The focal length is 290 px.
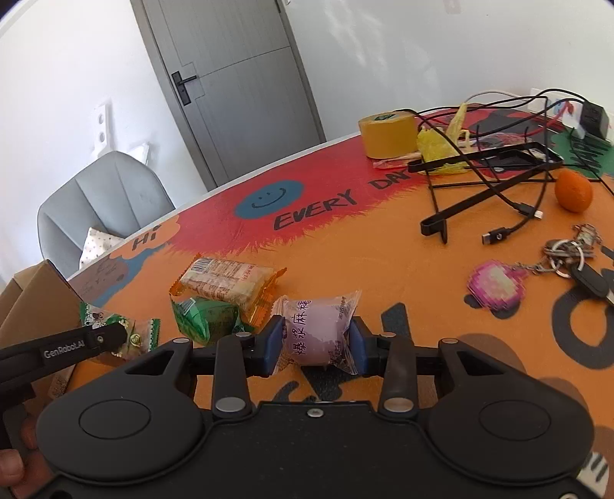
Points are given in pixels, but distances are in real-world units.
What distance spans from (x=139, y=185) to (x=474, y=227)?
0.912 metres

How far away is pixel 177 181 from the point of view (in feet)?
5.557

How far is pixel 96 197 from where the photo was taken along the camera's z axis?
726 mm

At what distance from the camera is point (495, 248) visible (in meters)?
0.191

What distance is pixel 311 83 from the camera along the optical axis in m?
1.593

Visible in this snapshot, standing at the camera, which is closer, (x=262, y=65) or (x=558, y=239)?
(x=558, y=239)

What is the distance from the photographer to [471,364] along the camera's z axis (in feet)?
0.254

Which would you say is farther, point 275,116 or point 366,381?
point 275,116

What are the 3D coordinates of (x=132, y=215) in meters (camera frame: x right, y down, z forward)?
(-0.604, -0.123, 0.802)

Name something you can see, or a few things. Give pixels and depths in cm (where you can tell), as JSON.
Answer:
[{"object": "purple snack packet", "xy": [318, 329], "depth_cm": 12.5}, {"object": "orange fruit", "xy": [573, 189]}, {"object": "wire stand", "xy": [491, 180]}, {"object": "yellow tape roll", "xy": [388, 134], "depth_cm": 33.9}, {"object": "pink charm", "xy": [497, 284], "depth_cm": 16.4}]

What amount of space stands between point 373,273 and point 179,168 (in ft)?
5.918

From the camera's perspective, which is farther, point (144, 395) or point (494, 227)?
point (494, 227)

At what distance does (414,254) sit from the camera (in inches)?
8.41

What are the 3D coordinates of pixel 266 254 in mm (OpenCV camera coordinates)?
(-46, 1, 271)

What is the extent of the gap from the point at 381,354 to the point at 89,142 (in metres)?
2.053

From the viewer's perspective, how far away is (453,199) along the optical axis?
0.830 feet

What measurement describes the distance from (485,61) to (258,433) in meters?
0.755

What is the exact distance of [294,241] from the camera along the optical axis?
0.273 metres
